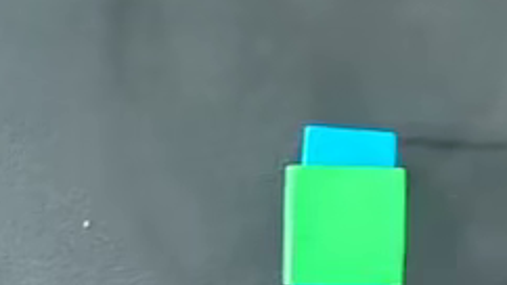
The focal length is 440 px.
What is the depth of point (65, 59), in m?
0.17
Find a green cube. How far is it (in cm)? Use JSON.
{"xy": [342, 210], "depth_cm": 10.8}
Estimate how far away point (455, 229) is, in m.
0.17
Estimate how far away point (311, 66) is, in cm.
16.9
